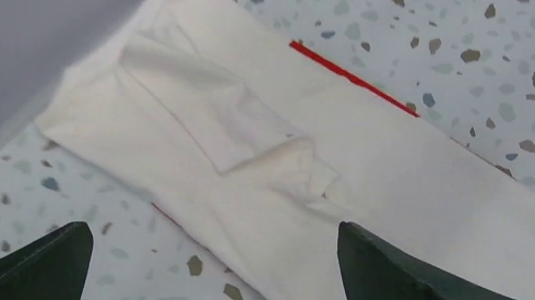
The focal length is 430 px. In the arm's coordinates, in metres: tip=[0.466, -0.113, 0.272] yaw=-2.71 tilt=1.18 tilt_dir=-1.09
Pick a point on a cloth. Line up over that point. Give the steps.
Cloth: at (257, 146)
Where the gripper would land: (253, 278)
Offset right in the image ~ 0.006 m
Offset up in the image ~ 0.127 m
Image right, in the arm's axes = (cos(yaw), sin(yaw)) = (cos(-2.71), sin(-2.71)) = (-0.908, -0.418)
Image up, in the arm's axes = (-sin(yaw), cos(yaw)) = (0.418, -0.908)
Move = offset right * image right + offset up * image up = 0.006 * (-0.908, -0.418) + 0.127 * (0.418, -0.908) = (0.048, -0.118) m
New position = tip + move = (0.466, -0.113) + (0.048, -0.118) = (0.514, -0.231) m
Distance to move = sqrt(0.048**2 + (-0.118)**2) = 0.127 m
Lined up already (within 0.02 m)? 0.127 >= 0.02, so no
